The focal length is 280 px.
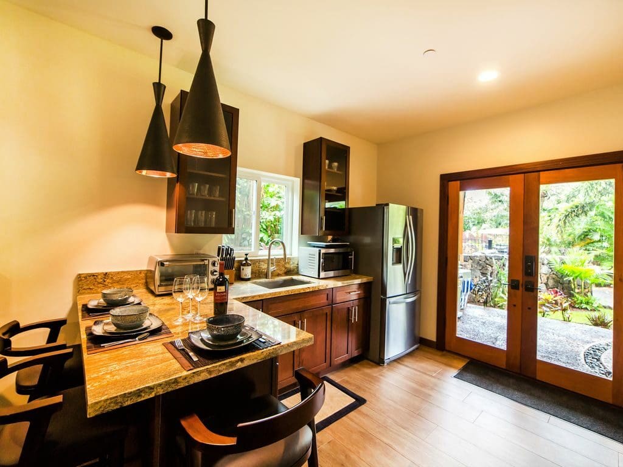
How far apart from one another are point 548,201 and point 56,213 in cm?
414

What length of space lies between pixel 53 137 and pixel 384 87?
2.62m

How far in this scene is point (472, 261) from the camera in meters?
3.25

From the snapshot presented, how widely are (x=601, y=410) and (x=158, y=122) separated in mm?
4137

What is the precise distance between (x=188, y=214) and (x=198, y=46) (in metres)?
1.27

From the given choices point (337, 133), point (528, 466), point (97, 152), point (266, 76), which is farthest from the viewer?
point (337, 133)

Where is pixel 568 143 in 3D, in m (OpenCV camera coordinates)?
(2.43, -0.85, 2.65)

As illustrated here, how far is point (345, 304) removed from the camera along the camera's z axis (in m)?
2.92

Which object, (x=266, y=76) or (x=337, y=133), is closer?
(x=266, y=76)

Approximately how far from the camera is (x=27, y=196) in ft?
5.95

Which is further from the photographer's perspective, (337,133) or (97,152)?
(337,133)

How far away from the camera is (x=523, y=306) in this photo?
288 centimetres

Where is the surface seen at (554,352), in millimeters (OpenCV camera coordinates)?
(2319, 1141, 2680)

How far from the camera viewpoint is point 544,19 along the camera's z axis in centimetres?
173

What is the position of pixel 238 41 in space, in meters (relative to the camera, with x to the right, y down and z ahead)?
(-0.53, -1.39, 2.03)

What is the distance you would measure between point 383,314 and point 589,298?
182 centimetres

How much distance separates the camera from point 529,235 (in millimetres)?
2840

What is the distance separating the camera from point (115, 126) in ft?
6.93

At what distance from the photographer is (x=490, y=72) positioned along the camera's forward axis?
2305 millimetres

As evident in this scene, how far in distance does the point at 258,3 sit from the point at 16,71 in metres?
1.59

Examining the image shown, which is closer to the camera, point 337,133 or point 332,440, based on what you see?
point 332,440

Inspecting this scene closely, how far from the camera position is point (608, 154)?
7.97 feet

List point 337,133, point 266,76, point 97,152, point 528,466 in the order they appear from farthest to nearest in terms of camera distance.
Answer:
point 337,133 > point 266,76 > point 97,152 > point 528,466
